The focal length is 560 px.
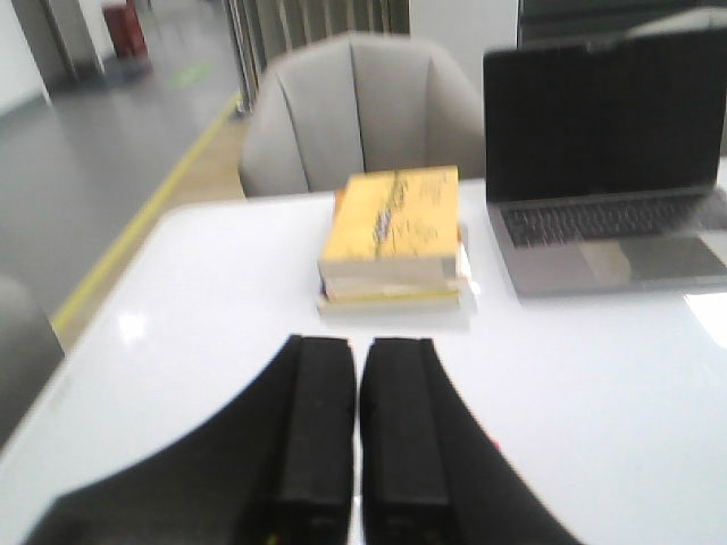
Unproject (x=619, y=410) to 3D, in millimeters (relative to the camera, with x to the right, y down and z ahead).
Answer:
(210, 134, 461)

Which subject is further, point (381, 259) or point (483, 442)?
point (381, 259)

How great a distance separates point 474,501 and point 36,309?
2.590 ft

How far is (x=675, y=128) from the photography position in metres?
0.717

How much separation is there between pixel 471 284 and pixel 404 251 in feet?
0.330

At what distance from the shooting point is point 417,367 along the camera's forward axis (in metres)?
0.101

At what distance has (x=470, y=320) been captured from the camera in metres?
0.575

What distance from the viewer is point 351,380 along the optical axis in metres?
0.099

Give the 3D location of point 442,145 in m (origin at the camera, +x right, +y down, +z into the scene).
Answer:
(0.148, -0.193, 1.058)

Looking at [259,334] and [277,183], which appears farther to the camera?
[277,183]

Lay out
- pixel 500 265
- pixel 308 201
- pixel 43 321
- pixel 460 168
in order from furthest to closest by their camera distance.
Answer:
pixel 460 168, pixel 308 201, pixel 43 321, pixel 500 265

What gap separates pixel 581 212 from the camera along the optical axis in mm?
717

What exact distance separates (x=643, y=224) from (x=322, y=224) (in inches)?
16.15

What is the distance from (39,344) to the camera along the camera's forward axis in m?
0.717

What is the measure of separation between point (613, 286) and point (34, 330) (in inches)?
27.33

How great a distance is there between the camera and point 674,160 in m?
0.733

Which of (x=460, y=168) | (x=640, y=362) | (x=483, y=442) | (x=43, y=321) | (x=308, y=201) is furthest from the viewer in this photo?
(x=460, y=168)

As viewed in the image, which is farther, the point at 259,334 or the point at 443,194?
the point at 443,194

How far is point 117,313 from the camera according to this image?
0.651 m

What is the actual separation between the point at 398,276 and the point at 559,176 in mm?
304

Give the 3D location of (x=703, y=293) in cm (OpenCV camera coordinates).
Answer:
(34.5, 4.7, 57.2)

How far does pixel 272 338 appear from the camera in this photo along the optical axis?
1.915ft

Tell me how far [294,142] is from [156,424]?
0.676 metres
